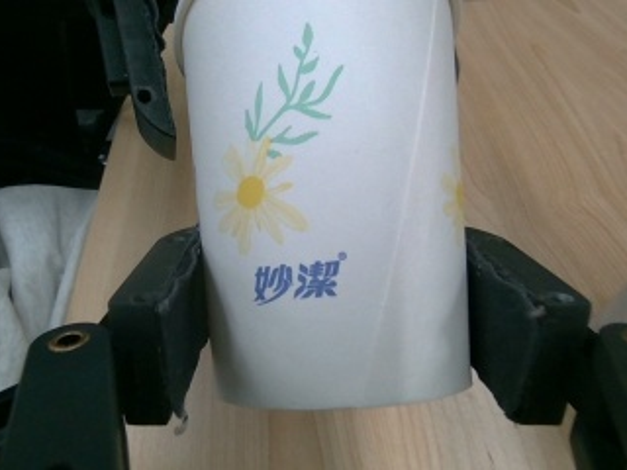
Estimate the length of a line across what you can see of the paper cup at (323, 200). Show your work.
Physical size ≈ 5.0 cm
Endpoints: (198, 208), (460, 193)
Size in the image = √((460 - 198)² + (208 - 193)²) = 262 px
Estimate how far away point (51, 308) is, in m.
0.260
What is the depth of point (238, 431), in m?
0.193
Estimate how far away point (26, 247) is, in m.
0.286
